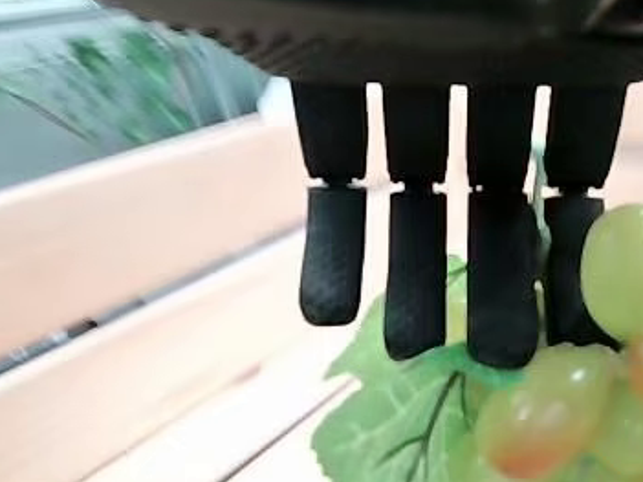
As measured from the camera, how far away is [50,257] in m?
0.26

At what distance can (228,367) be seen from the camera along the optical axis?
314 mm

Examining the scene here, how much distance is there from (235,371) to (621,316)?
0.25m

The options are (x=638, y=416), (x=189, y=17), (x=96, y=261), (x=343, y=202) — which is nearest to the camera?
(x=189, y=17)

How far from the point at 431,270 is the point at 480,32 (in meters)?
0.07

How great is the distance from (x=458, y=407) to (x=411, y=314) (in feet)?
0.07

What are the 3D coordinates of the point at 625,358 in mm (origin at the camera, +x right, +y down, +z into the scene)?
(55, 22, 93)

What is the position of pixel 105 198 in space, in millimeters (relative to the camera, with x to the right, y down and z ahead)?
(-93, -18, 276)

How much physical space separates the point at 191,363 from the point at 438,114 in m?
0.22

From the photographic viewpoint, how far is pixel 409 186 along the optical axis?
12.8 centimetres

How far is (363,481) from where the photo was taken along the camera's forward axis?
11.5 cm

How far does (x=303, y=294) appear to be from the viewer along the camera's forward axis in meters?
0.13

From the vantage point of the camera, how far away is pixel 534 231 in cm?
10.8

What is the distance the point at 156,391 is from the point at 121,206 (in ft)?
0.30

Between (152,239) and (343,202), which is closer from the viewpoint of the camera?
(343,202)

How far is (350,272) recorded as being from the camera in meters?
0.13

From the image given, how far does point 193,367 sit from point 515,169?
232 mm

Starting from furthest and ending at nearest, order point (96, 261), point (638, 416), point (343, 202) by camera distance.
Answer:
point (96, 261) > point (343, 202) > point (638, 416)

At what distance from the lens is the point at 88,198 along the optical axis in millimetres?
272

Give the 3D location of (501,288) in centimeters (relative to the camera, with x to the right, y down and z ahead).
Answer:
(3.4, 0.9, 10.3)

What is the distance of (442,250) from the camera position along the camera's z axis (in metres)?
0.12

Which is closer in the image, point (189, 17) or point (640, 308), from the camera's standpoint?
point (189, 17)
